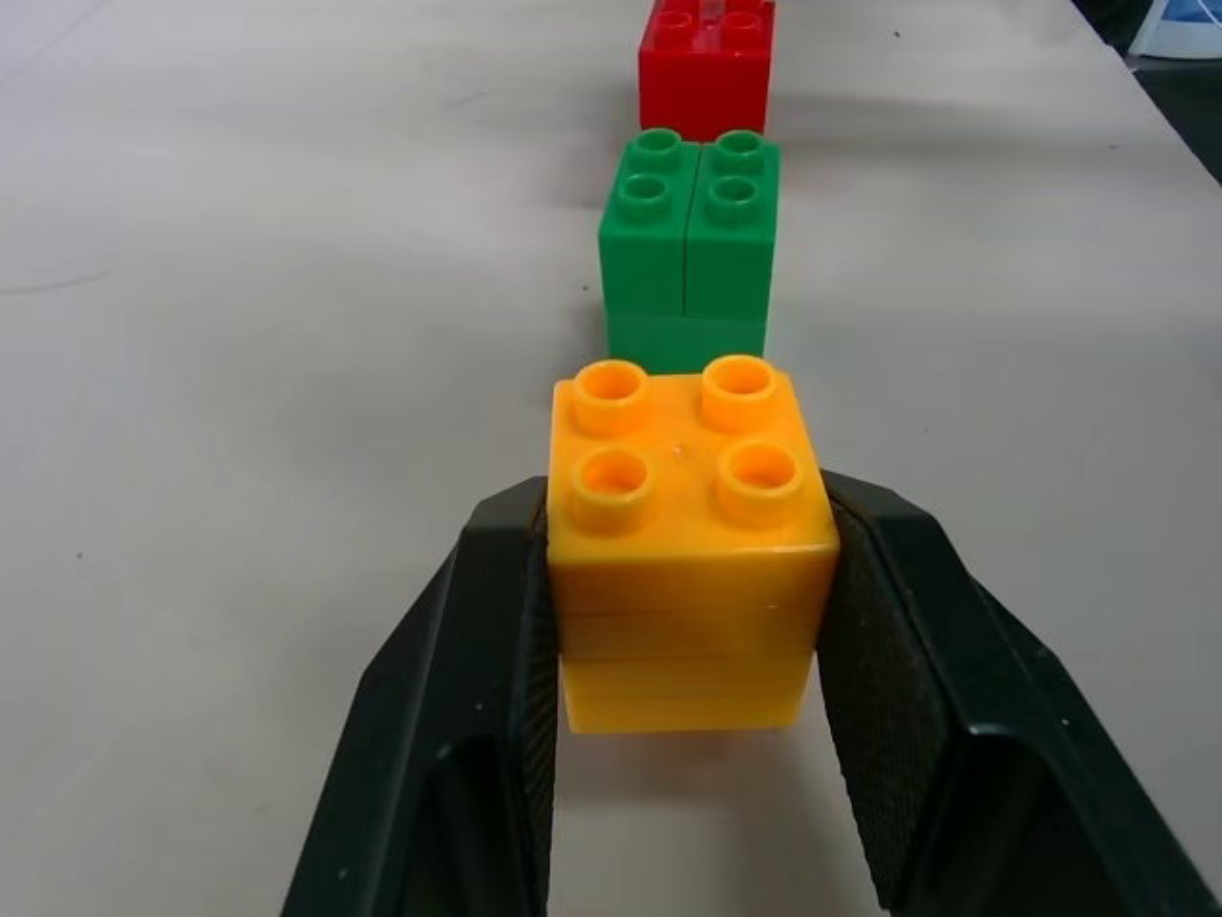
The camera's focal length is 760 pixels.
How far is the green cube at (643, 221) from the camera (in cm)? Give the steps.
Real span ≈ 1.5 cm
Edge pixels: (605, 217), (686, 226)
Span in pixels = √((686 - 605)² + (226 - 217)²) = 81 px
Distance = focal length × real span / span in pixels = 760 × 1.5 / 81 = 14.1 cm
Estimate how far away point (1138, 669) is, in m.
0.108
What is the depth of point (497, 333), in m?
0.169
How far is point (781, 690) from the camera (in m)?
0.099
